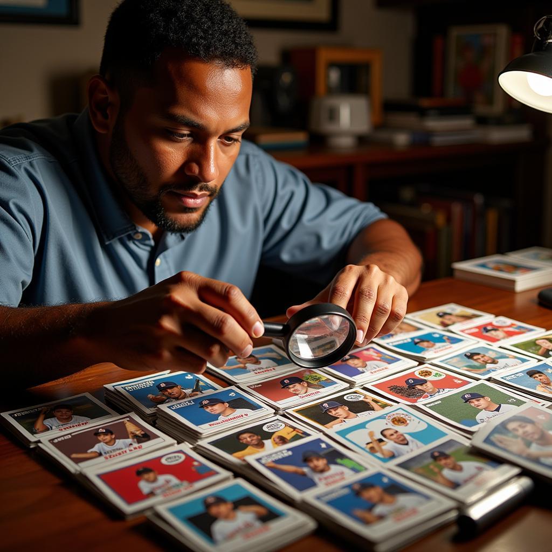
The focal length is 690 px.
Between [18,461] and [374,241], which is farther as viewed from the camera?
[374,241]

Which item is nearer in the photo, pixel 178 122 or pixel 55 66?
pixel 178 122

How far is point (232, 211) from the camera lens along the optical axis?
169cm

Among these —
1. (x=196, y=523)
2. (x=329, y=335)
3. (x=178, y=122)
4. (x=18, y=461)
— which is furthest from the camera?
(x=178, y=122)

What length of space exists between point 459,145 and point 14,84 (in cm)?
171

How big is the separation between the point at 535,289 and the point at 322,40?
5.71ft

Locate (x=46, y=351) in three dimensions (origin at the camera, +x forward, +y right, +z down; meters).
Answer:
(1.02, -0.34, 0.11)

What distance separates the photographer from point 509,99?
10.0 feet

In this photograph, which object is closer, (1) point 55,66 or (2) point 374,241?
(2) point 374,241

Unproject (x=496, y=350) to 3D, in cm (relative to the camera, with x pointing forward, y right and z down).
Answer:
(121, 39, 13)

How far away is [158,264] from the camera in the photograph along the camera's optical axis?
5.00 ft

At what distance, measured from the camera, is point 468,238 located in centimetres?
294

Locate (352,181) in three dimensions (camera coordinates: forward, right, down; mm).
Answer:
(2545, 285, -351)

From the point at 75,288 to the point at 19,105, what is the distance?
1.11m

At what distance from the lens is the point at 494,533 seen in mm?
730

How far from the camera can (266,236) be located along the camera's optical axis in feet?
5.91

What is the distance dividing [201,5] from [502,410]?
3.11 feet

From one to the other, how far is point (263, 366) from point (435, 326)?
0.39 metres

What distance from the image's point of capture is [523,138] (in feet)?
9.91

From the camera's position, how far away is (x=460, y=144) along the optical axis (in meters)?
2.85

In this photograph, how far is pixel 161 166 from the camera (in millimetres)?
1337

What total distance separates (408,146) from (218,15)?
1.55 metres

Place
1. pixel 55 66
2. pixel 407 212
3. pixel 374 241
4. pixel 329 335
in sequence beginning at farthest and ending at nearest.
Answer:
pixel 407 212
pixel 55 66
pixel 374 241
pixel 329 335
